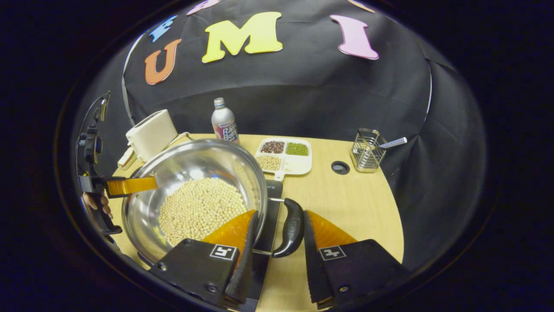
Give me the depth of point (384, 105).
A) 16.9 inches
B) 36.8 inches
A) 16.9 inches
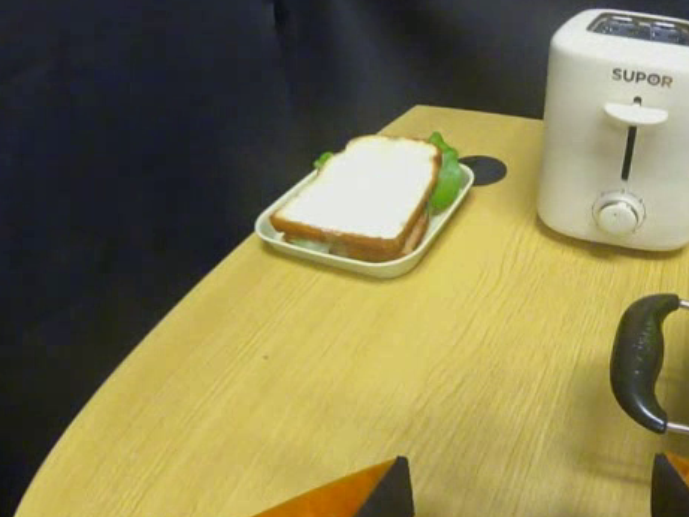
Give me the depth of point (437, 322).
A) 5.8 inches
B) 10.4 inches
B) 10.4 inches
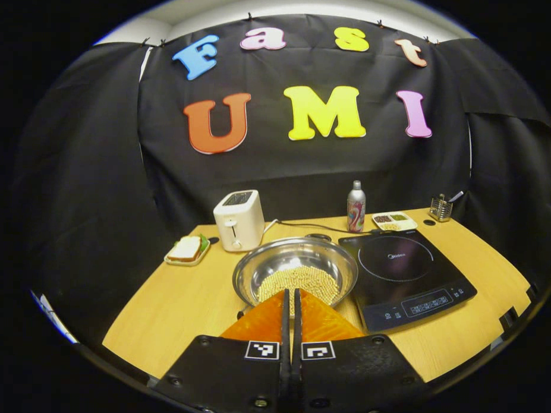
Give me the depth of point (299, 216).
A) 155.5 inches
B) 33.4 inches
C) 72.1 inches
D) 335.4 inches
B) 33.4 inches
